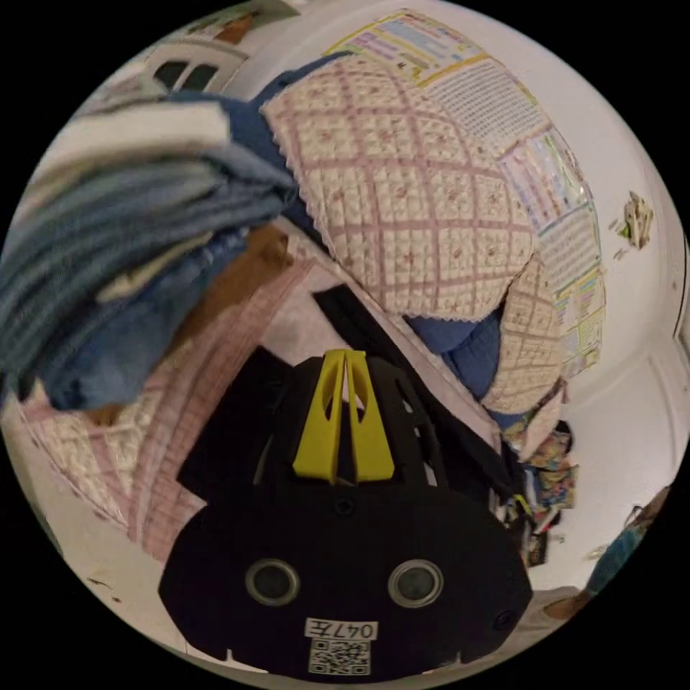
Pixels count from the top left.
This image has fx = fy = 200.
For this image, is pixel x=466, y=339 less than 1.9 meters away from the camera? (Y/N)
Y
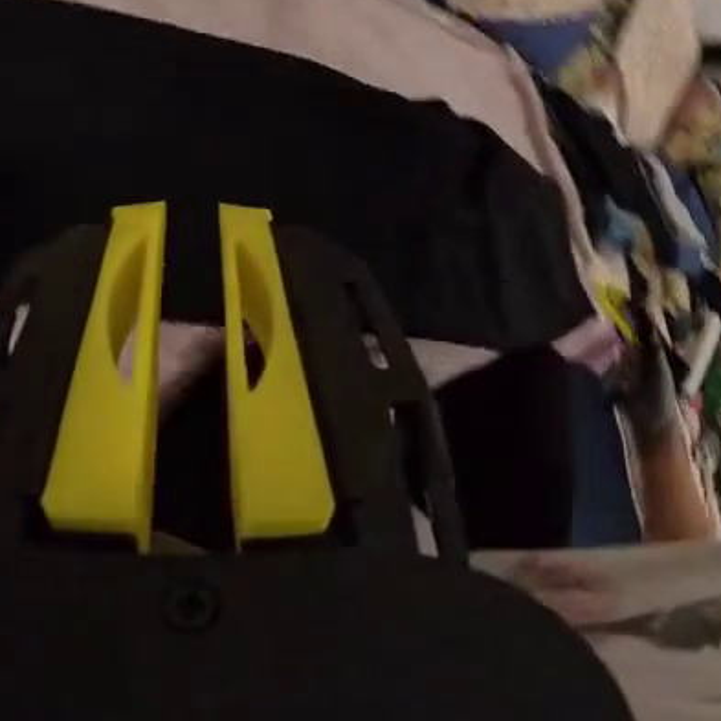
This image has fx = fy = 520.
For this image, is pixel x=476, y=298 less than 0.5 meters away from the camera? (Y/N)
N
